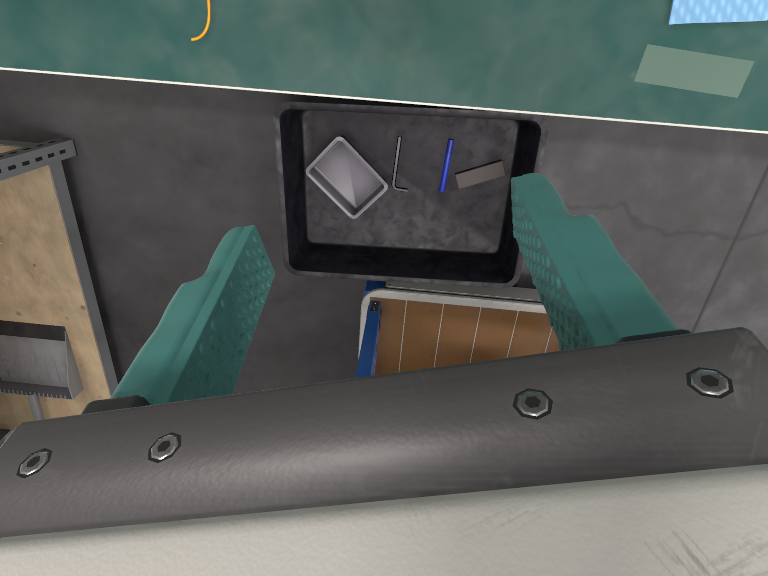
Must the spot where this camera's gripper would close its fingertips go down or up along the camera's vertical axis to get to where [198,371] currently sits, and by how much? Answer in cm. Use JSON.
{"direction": "down", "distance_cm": 3.8}

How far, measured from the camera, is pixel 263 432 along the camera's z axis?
0.064 metres

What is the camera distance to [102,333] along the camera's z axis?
51.05 inches

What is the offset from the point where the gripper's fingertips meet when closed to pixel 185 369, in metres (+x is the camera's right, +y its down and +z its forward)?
(-0.043, 0.037, -0.051)

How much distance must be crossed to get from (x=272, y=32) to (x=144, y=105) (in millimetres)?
926

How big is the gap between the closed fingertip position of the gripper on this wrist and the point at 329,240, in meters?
1.052

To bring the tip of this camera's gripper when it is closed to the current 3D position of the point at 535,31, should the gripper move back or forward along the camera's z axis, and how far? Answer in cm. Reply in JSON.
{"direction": "forward", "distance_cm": 14.9}

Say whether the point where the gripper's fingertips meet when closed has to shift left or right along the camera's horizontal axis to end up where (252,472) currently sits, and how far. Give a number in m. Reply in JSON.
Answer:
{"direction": "left", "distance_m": 0.017}

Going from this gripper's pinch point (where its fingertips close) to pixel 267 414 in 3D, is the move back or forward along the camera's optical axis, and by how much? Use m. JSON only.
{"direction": "back", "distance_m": 0.085}

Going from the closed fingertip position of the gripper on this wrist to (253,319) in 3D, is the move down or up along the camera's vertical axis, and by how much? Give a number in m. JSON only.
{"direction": "down", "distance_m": 0.029}

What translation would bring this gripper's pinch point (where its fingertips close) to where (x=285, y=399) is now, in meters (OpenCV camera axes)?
(-0.015, 0.036, -0.084)

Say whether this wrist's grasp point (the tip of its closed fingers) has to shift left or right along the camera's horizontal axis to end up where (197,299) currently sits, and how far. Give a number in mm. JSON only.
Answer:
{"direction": "left", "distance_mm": 48}

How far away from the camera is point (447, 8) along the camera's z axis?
29.8 centimetres

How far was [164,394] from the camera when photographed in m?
0.094

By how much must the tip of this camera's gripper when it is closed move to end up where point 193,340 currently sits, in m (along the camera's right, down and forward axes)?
(-0.044, 0.031, -0.045)

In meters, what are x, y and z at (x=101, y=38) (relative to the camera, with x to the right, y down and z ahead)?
(-0.194, -0.171, 0.320)

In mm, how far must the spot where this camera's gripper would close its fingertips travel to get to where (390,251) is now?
1024

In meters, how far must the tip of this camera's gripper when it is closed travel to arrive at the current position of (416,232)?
1.022

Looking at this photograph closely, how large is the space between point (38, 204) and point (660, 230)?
1475 mm

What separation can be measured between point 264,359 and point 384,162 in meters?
0.687
